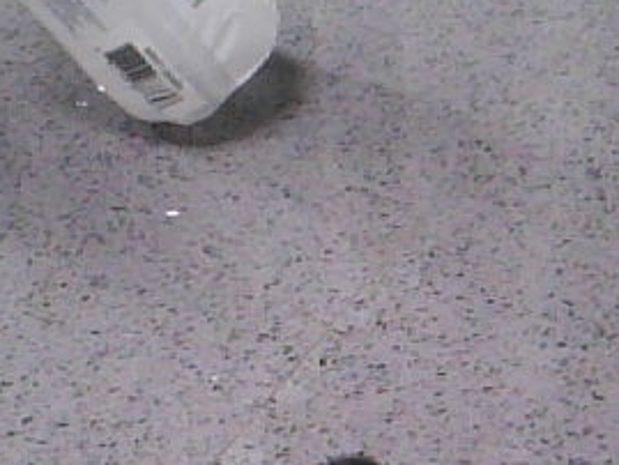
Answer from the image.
Q1. Which has the larger depth value, pixel (594,42) or pixel (321,183)?
A1. Pixel (594,42).

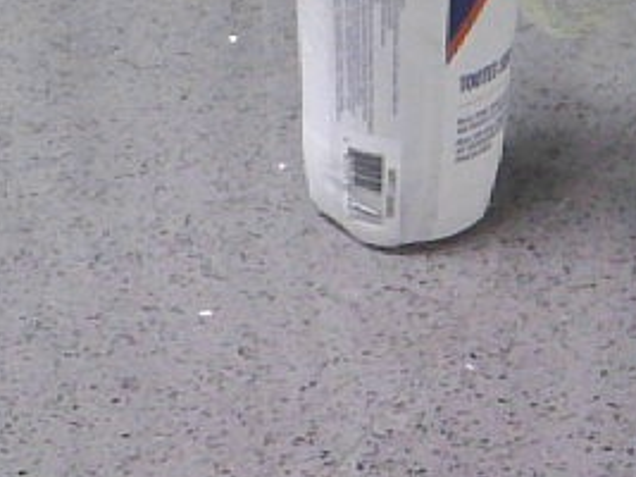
Q2. Which has the larger depth value, pixel (160,13) or pixel (510,5)?
A2. Pixel (160,13).

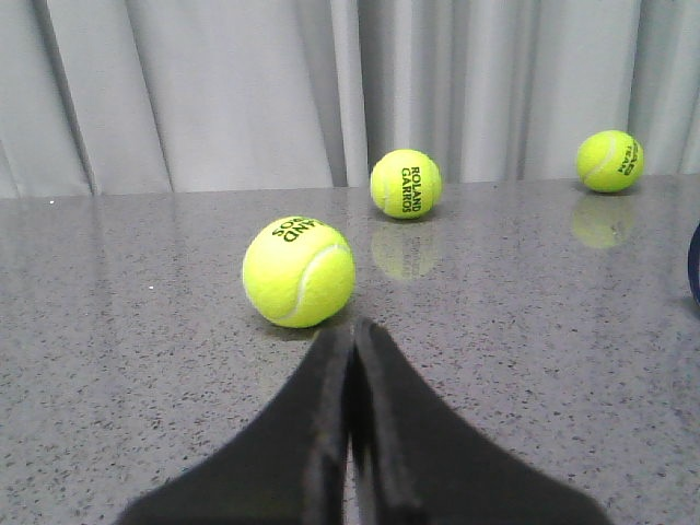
Q3. Which has the larger depth value, pixel (581,429) or pixel (389,115)?
A3. Pixel (389,115).

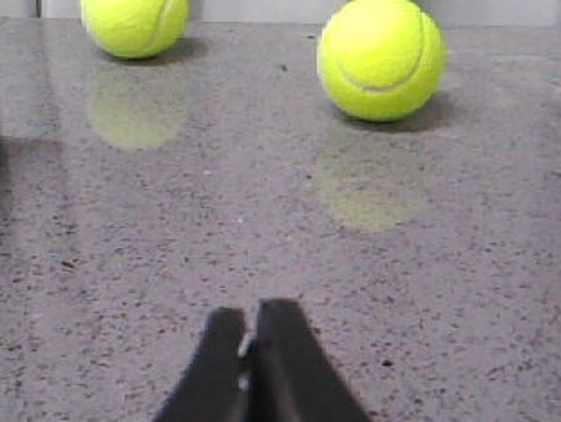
Q4. Which has the larger depth value, pixel (152,223) or pixel (275,125)?
A4. Pixel (275,125).

